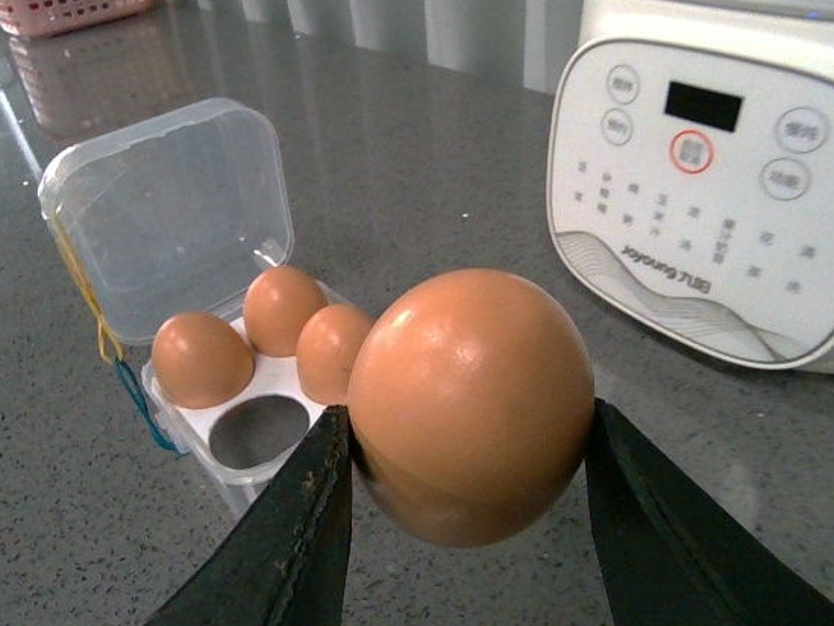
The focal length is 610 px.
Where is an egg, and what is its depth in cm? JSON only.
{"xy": [472, 382], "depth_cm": 8.6}
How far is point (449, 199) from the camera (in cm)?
45.1
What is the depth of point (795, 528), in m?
0.224
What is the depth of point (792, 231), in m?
0.218
